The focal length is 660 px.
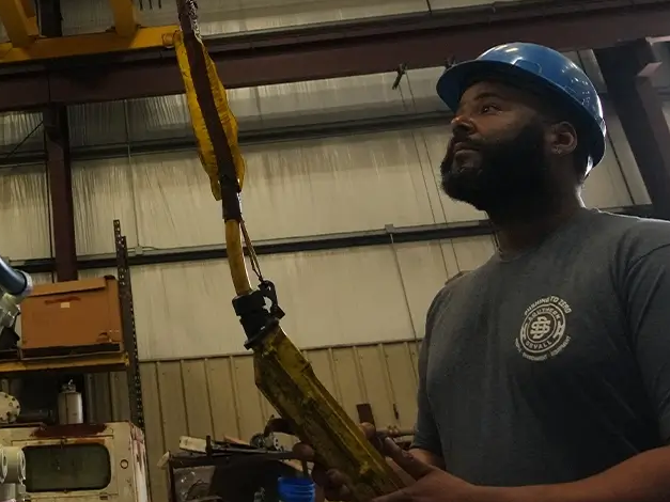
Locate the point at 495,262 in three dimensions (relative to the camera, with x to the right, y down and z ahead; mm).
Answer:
(315, 22, 1276)

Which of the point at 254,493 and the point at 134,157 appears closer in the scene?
the point at 254,493

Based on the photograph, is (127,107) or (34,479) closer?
(34,479)

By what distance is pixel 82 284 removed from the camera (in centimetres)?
352

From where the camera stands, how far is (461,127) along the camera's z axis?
130 cm

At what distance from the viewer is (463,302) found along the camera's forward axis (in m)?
1.26

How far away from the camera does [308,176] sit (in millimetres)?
4811

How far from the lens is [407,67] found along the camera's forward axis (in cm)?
430

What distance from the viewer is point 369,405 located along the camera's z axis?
164 inches

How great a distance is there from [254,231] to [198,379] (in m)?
1.08

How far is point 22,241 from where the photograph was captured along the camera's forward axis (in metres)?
4.65

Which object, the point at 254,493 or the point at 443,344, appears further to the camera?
the point at 254,493

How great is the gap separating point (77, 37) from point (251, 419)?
8.78ft

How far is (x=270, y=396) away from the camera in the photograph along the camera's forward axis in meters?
1.09

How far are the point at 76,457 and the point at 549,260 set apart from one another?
259cm

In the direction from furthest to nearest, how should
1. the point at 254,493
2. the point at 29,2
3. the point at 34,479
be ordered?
the point at 29,2 > the point at 254,493 > the point at 34,479

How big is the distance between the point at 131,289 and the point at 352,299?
57.5 inches

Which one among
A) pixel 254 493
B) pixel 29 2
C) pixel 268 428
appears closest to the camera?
pixel 268 428

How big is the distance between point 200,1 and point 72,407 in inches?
128

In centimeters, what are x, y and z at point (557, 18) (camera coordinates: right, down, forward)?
(149, -156, 430)

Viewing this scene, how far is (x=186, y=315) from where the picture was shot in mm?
4449

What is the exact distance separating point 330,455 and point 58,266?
3.74m

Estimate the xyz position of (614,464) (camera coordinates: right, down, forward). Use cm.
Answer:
(40, 30, 91)
